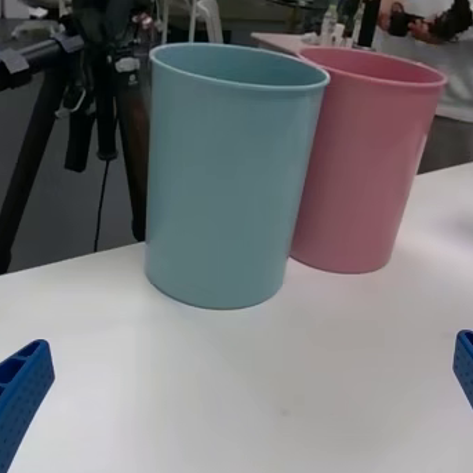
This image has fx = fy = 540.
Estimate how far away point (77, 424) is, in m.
0.356
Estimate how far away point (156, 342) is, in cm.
43.8
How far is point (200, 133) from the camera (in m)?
0.412
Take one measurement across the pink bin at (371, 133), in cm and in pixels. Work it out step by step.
Real size ≈ 24.3 cm
Edge pixels: (364, 272), (373, 54)
Apparent size = √((373 - 364)² + (272 - 54)²) = 218 px
